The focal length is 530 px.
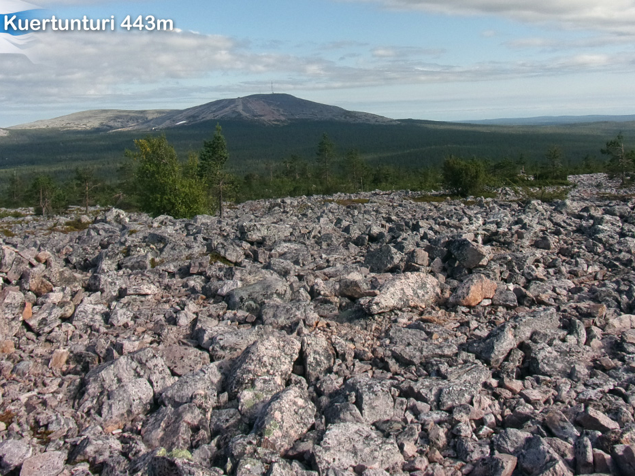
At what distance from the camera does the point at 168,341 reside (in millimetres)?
9328

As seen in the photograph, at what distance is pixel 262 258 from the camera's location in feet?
46.8

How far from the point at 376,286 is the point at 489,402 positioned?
159 inches

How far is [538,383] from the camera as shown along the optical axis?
791 centimetres

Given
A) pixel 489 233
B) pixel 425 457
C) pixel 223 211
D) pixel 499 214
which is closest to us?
pixel 425 457

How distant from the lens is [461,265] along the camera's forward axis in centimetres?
1261

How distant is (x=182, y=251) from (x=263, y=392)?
7.98m

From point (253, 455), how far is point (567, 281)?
8.83 m

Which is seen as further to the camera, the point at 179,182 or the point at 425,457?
the point at 179,182

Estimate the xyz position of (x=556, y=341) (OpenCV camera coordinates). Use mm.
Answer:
(4056, 1750, 9005)

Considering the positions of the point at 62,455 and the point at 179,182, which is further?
the point at 179,182

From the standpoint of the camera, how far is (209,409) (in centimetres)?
729

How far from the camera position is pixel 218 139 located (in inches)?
2254

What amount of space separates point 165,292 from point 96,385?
403 centimetres

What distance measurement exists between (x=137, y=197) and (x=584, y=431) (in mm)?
41396

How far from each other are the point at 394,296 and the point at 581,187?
58.4 meters

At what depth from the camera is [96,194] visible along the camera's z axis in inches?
2730

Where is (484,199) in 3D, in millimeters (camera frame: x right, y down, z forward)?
(13790, -3167, 43669)

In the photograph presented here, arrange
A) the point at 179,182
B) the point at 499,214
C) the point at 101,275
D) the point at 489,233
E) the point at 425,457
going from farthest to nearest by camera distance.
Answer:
1. the point at 179,182
2. the point at 499,214
3. the point at 489,233
4. the point at 101,275
5. the point at 425,457

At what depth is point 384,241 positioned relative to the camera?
15.6 m

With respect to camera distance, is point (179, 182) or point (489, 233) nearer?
point (489, 233)

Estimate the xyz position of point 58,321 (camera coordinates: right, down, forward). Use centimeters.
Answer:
(-477, 153, 973)

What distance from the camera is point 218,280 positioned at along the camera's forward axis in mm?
12165
